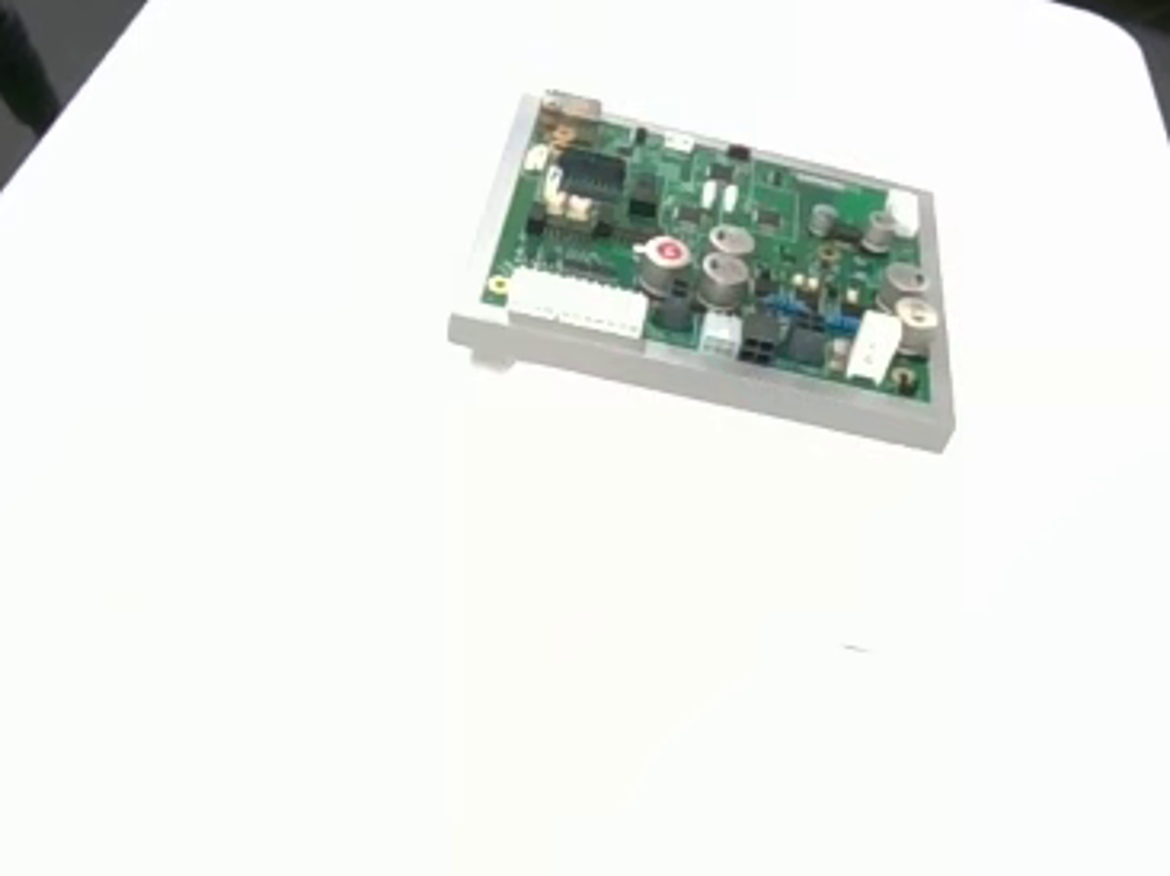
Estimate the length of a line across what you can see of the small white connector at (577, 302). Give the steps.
True size ≈ 5.2 cm
Endpoints: (509, 289), (643, 316)
Size in the image = sqrt((643 - 509)^2 + (316 - 289)^2) = 137 px
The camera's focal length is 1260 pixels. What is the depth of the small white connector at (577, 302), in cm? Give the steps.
Depth = focal length * true size / size in the image = 1260 * 5.2 / 137 = 47.8 cm
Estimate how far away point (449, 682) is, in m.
0.544
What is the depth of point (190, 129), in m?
0.733
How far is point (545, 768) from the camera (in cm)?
52.8
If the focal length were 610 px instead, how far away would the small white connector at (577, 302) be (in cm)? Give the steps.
Depth = focal length * true size / size in the image = 610 * 5.2 / 137 = 23.2 cm
